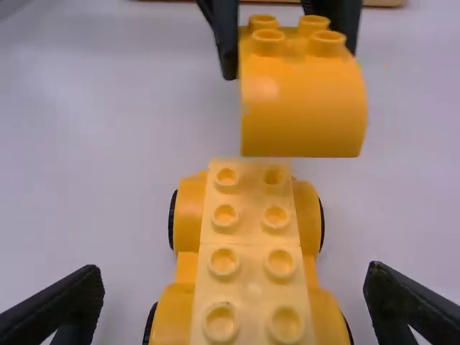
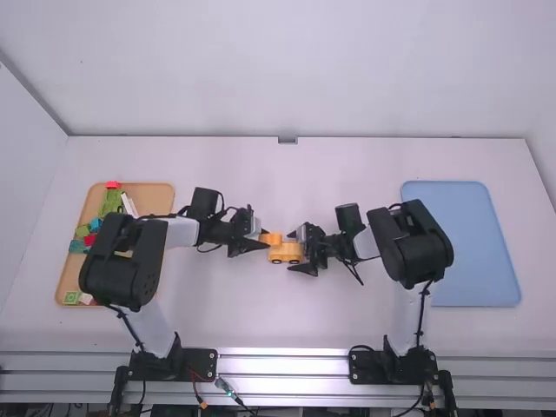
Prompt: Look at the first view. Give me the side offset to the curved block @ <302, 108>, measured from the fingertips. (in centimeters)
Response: right by 1.7 cm

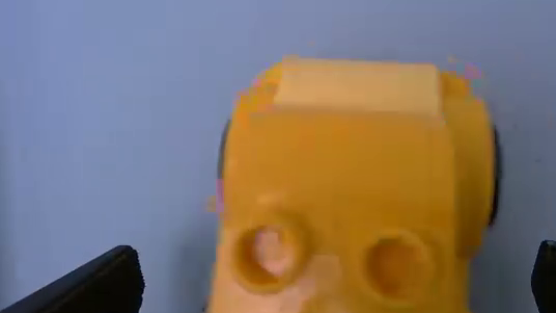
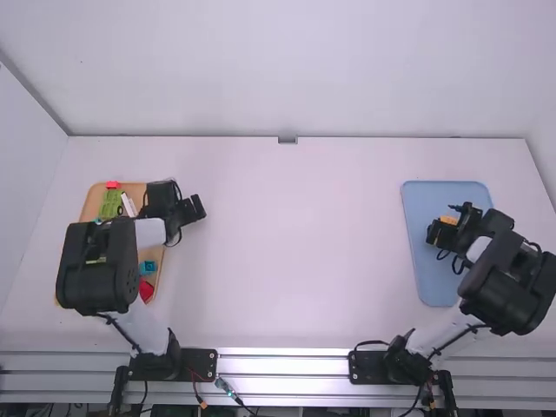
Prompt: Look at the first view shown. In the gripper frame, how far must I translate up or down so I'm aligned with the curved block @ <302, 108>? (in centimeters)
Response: up by 5.8 cm

